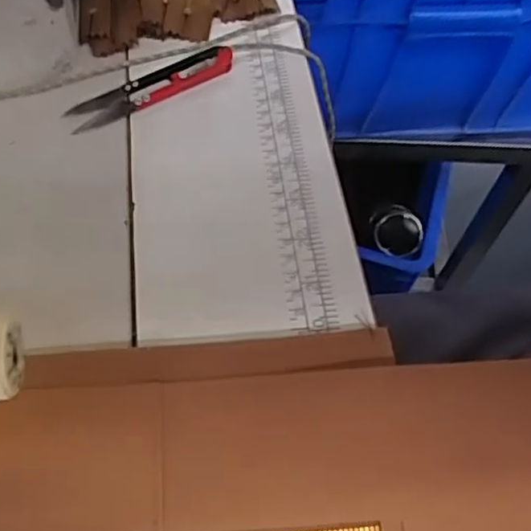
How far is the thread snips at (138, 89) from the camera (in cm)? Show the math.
Edges: (67, 116), (230, 46)
Actual size: about 10.4 cm
Size in the image = sqrt((230 - 67)^2 + (116 - 46)^2) = 177 px
Focal length: about 610 px
Distance = focal length * actual size / size in the image = 610 * 10.4 / 177 = 35.8 cm
